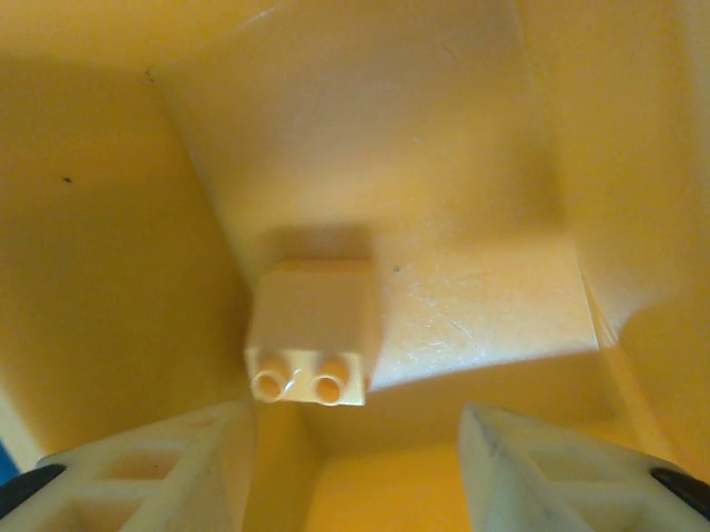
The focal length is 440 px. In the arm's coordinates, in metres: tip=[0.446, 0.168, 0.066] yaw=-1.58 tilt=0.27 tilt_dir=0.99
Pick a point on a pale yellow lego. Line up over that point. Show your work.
Pale yellow lego: pixel (314, 327)
Going straight down, the gripper lands at: (379, 364)
Offset right in the picture ≈ -0.017 m
Offset up in the picture ≈ 0.011 m
Picture right, in the arm's axes = (cos(yaw), sin(yaw)) = (cos(-1.58), sin(-1.58)) = (-0.009, -1.000)
Picture up, in the arm's axes = (-sin(yaw), cos(yaw)) = (1.000, -0.009)
Move = offset right × picture right + offset up × picture up = -0.017 × (-0.009, -1.000) + 0.011 × (1.000, -0.009) = (0.011, 0.017) m
New position = tip + move = (0.446, 0.168) + (0.011, 0.017) = (0.457, 0.185) m
Length of the move = √(0.011² + 0.017²) = 0.02025 m
Already lined up (within 0.02 m)? 0.02025 ≥ 0.02, so no
